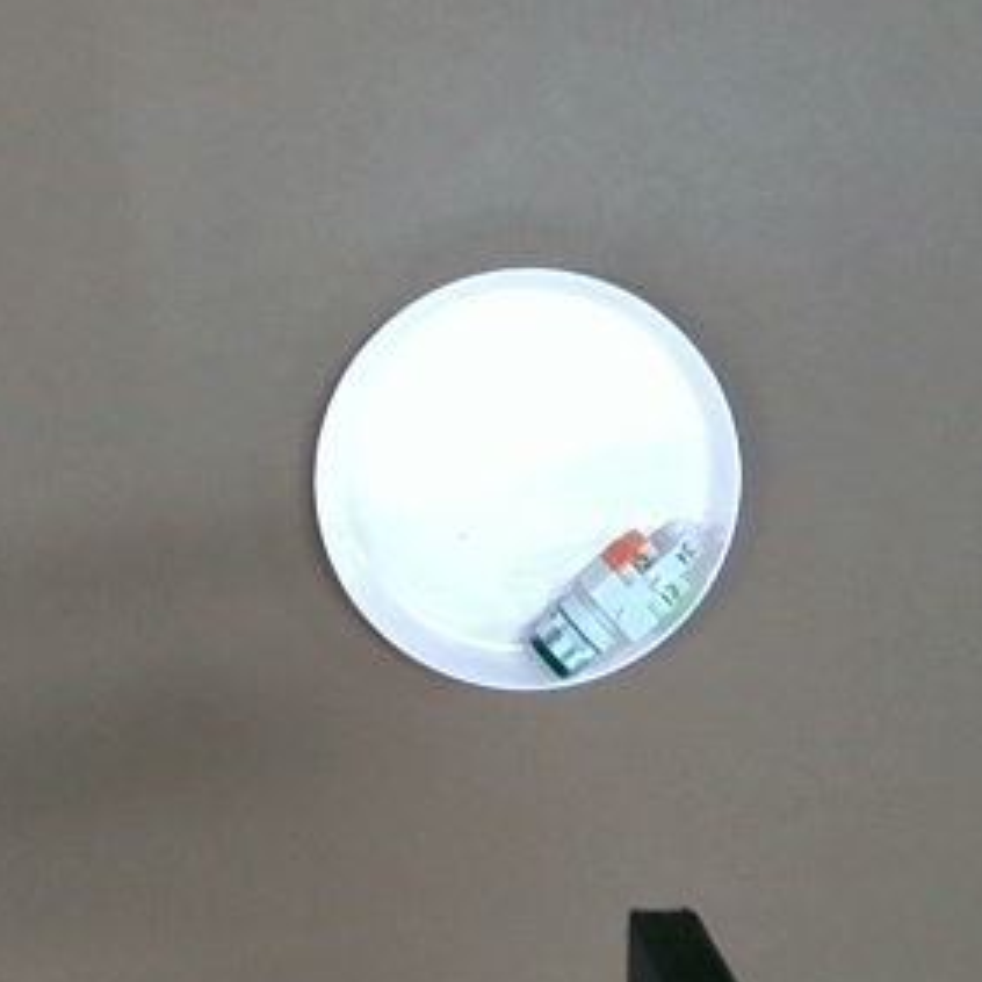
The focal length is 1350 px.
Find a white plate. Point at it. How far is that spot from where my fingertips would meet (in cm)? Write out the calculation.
Where the fingertips would meet: pixel (232, 938), depth ~ 16.4 cm
White plate: pixel (527, 416), depth ~ 60.0 cm
Ahead = object depth - fingertip depth = 60.0 - 16.4 = 43.6 cm
Right of the fingertips ~ 10.3 cm
Down from the fingertips ~ -7.4 cm
Distance = sqrt(ahead**2 + right**2 + down**2) = sqrt(43.6**2 + 10.3**2 + (-7.4)**2) = 45.4 cm
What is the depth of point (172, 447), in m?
0.609
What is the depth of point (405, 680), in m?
0.615
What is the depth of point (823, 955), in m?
0.620
